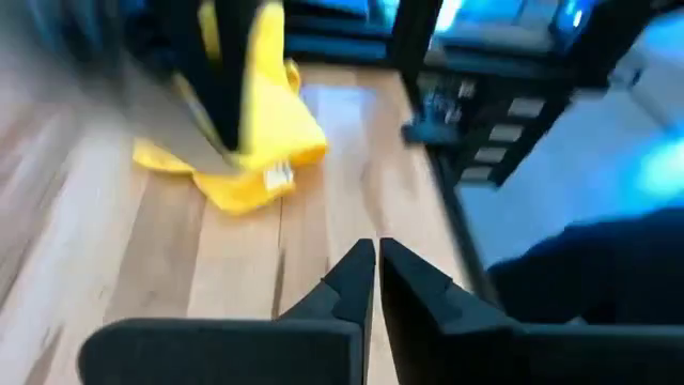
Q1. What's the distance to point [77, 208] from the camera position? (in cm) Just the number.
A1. 24.7

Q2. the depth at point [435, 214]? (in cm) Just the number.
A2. 31.1

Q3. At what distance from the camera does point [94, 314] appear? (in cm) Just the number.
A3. 20.7

